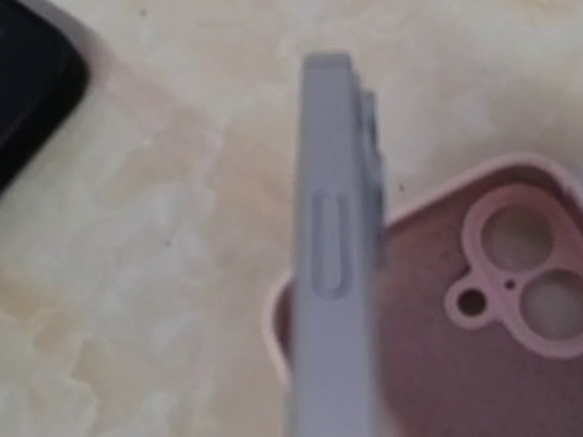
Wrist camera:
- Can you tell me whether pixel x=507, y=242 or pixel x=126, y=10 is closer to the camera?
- That would be pixel x=507, y=242.
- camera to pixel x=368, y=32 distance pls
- Looks like 21.4cm.
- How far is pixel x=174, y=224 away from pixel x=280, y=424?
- I'd say 5.6cm.
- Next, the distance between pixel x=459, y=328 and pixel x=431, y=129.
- My estimate is 4.9cm.
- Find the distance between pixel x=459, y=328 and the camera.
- About 18.1cm from the camera.
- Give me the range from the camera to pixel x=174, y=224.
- Roughly 20.5cm.
